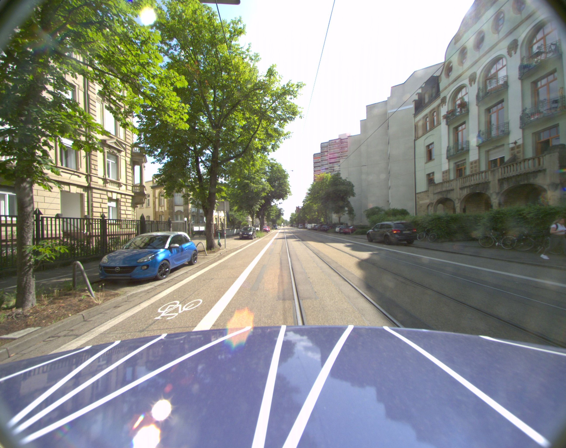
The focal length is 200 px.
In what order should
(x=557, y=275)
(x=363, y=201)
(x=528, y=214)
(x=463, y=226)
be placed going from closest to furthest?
1. (x=557, y=275)
2. (x=528, y=214)
3. (x=463, y=226)
4. (x=363, y=201)

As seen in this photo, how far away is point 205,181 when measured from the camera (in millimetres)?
15193

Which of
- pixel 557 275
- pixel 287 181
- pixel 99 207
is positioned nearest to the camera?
pixel 557 275

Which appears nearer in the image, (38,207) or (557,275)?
(557,275)

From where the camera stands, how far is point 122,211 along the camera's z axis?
1785cm

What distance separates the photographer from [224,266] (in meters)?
8.89

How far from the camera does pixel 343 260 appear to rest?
9.26 meters

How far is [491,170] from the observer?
14.5 meters

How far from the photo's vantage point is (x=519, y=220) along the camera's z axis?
30.9ft

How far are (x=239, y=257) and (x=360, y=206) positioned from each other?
48.5 m

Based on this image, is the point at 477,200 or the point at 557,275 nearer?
the point at 557,275

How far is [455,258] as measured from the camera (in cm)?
913

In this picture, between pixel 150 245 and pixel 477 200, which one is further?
pixel 477 200

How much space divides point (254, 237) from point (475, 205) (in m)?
22.2

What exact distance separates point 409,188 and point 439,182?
954 cm

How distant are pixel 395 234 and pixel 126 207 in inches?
901

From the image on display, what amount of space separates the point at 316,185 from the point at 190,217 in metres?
34.7

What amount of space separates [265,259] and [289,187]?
3056 centimetres

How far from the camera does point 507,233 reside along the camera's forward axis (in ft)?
32.9

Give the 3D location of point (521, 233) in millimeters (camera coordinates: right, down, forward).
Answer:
(11089, 330, 9262)

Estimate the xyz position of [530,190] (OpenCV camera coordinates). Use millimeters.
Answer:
(16832, -2429, 13573)

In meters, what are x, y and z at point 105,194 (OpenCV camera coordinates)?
(-14.56, -2.57, 16.22)

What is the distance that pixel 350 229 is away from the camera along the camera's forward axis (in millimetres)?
30828
